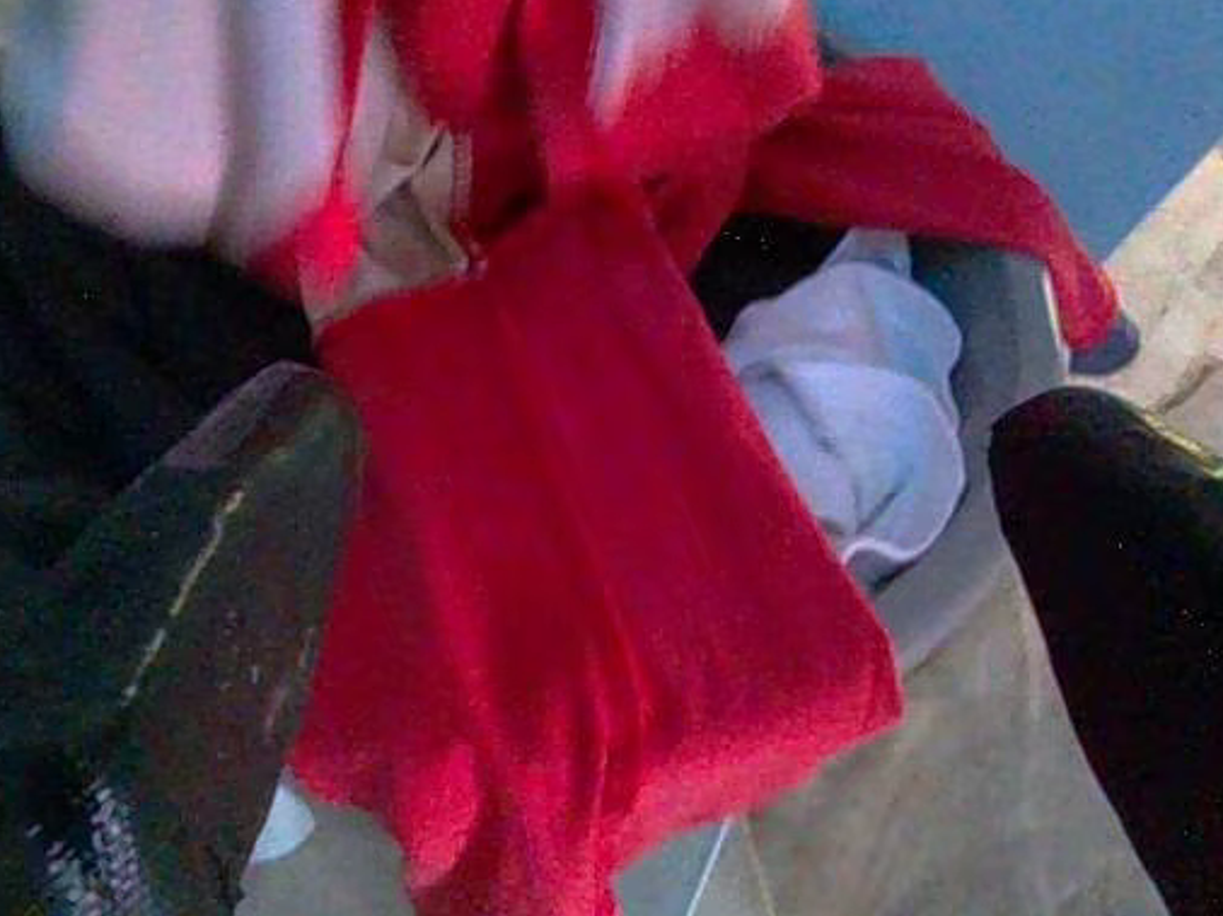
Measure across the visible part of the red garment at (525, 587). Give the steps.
Real size ~ 13.5 cm
Endpoints: (367, 307), (666, 837)
Size in the image = sqrt((666 - 367)**2 + (837 - 307)**2) = 609 px
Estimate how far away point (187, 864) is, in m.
0.064
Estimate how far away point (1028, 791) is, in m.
0.780
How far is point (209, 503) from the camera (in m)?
0.068
